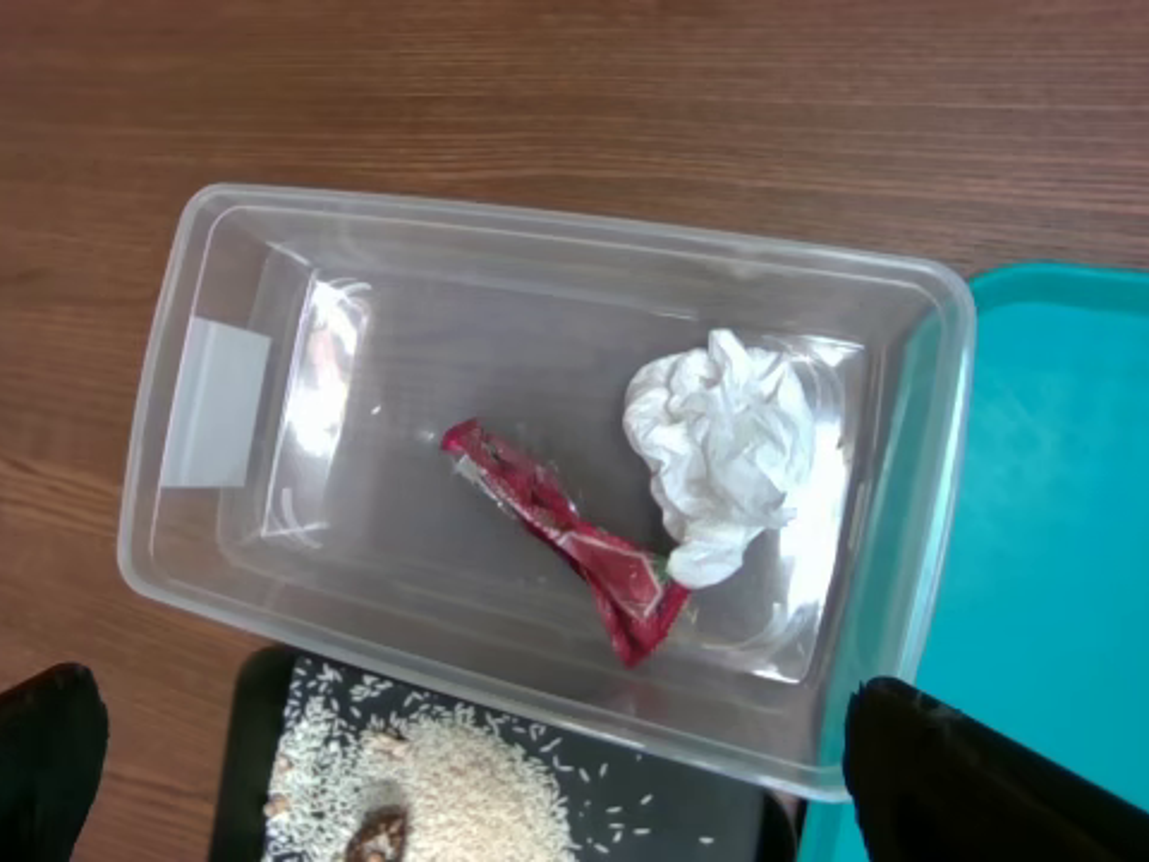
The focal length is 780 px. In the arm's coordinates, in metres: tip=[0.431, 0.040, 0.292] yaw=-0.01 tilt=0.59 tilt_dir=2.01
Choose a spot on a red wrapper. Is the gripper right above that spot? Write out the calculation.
Red wrapper: at (637, 599)
Going straight down, the gripper lands at: (639, 549)
Error right in the image ≈ -0.001 m
Error up in the image ≈ -0.023 m
Image right, in the arm's axes = (cos(yaw), sin(yaw)) = (cos(-0.01), sin(-0.01)) = (1.000, -0.010)
Image up, in the arm's axes = (-sin(yaw), cos(yaw)) = (0.010, 1.000)
Move = error right * image right + error up * image up = -0.001 * (1.000, -0.010) + (-0.023) * (0.010, 1.000) = (-0.001, -0.023) m
New position = tip + move = (0.431, 0.040) + (-0.001, -0.023) = (0.430, 0.017) m
Distance to move = sqrt((-0.001)^2 + (-0.023)^2) = 0.023 m
Lined up (within 0.02 m)? 0.023 >= 0.02, so no
